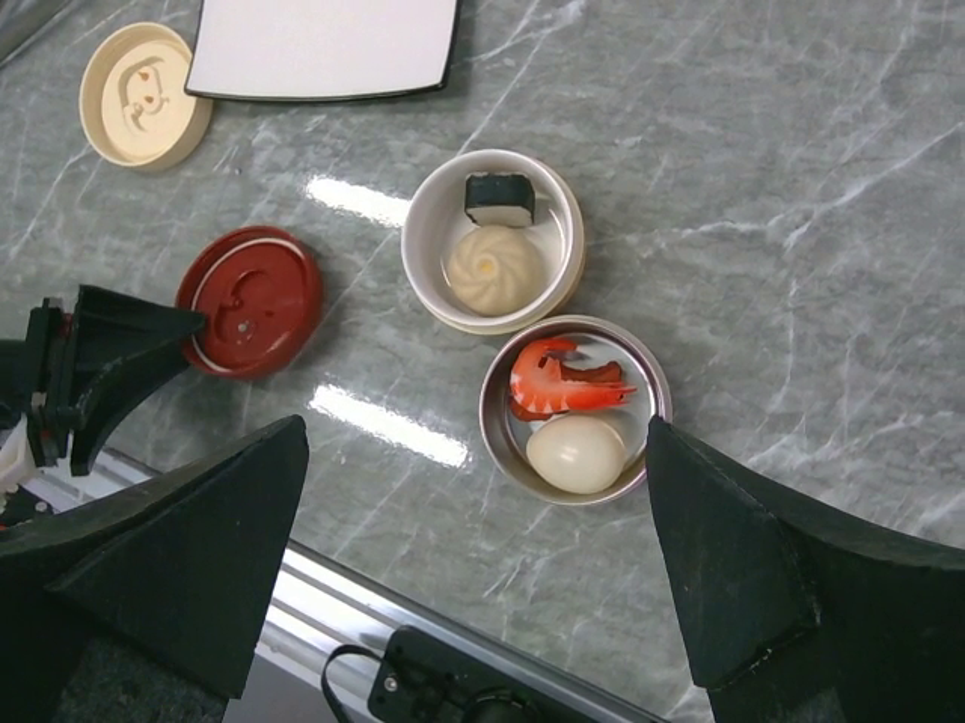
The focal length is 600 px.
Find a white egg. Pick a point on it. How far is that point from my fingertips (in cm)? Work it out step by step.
Where the fingertips would meet: at (472, 431), depth ~ 14.9 cm
White egg: at (573, 454), depth ~ 35.8 cm
Ahead = object depth - fingertip depth = 35.8 - 14.9 = 20.9 cm
Right of the fingertips ~ 5.3 cm
Down from the fingertips ~ 3.9 cm
Total distance = sqrt(ahead**2 + right**2 + down**2) = sqrt(20.9**2 + 5.3**2 + 3.9**2) = 21.9 cm
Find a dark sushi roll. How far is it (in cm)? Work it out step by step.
Position in the image: (498, 195)
Opposite edges: (465, 201), (534, 201)
Apparent span = 534 - 465 = 69 px
Actual span ~ 4.3 cm
Distance = focal length * actual span / apparent span = 600 * 4.3 / 69 = 37.4 cm
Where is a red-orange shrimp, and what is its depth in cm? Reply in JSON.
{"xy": [542, 386], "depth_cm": 36.1}
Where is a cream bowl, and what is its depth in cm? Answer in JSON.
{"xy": [561, 288], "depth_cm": 35.6}
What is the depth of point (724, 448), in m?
0.380
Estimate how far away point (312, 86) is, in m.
0.439
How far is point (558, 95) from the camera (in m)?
0.410
